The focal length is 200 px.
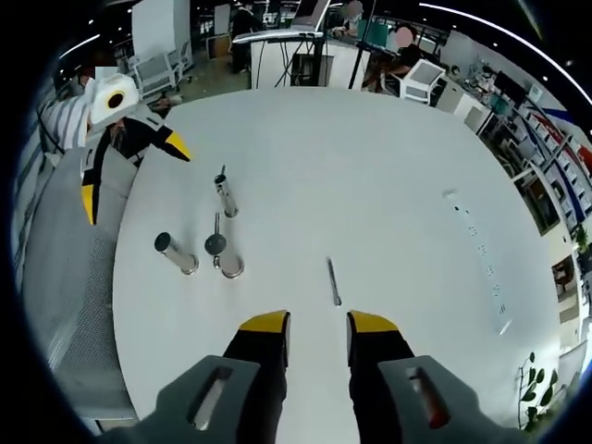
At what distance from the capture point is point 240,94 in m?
0.417

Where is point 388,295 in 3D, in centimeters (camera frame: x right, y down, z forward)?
(9.3, 8.0, 20.4)

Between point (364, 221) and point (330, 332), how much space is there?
5.70 inches

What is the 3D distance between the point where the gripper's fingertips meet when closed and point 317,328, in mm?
69

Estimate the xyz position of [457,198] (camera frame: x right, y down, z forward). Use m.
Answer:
(0.300, -0.056, 0.308)

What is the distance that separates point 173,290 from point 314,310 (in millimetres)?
160

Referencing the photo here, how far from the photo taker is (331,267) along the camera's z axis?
0.703 feet

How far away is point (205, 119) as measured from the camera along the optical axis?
34.6 cm

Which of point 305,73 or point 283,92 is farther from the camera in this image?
point 305,73

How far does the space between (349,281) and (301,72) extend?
2.728 m

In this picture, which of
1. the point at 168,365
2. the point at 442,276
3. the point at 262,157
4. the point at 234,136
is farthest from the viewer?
the point at 234,136

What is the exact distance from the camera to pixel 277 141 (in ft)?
1.039

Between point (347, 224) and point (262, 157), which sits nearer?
point (347, 224)

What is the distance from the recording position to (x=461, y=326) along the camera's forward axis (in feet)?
0.605

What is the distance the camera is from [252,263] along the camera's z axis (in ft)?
0.679

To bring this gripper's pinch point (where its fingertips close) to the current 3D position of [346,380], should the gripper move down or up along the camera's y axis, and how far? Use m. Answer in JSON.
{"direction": "down", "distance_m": 0.096}

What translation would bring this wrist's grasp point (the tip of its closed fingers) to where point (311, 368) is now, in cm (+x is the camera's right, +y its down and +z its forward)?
(-0.1, 7.9, 3.2)

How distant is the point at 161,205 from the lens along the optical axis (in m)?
0.228

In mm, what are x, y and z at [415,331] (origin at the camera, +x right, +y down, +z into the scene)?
(128, 125, 183)

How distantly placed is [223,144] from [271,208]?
170mm

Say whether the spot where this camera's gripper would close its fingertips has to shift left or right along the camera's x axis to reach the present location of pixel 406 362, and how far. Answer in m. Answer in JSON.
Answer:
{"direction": "right", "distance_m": 0.034}

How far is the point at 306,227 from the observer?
237 millimetres

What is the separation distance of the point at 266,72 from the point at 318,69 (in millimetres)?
1271

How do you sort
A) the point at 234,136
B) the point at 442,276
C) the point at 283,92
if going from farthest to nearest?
the point at 283,92 → the point at 234,136 → the point at 442,276

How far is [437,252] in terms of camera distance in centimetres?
24.1

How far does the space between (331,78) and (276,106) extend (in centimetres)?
165.6
